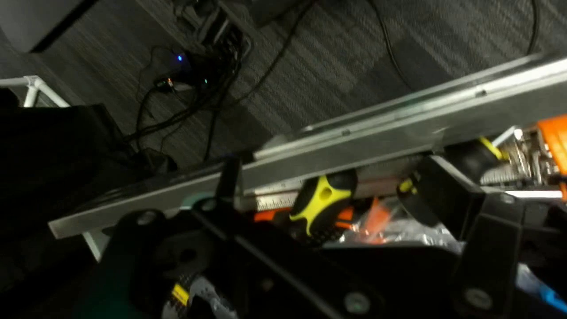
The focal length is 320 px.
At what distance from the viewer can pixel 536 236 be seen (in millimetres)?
101

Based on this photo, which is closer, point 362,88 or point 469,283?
point 469,283

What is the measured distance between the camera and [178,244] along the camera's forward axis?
10.0 cm

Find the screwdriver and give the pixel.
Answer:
(325, 195)

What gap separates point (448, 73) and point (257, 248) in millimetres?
1012

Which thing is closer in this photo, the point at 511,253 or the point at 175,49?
the point at 511,253

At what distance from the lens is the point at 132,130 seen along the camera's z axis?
4.378 ft

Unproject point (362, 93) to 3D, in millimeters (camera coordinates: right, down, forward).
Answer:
(245, -208, 1019)

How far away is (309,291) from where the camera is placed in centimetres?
7.0

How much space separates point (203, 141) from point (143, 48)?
40.9 cm

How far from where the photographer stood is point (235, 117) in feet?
3.952

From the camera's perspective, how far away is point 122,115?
4.368 ft

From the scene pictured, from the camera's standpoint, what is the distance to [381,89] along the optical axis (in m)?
0.995

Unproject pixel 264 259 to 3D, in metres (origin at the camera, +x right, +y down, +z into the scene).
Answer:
(-0.005, 0.025, 0.081)

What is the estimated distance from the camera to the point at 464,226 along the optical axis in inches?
4.80

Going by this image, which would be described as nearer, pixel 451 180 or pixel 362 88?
pixel 451 180

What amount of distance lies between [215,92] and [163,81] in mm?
204

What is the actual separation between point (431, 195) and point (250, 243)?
0.098 metres
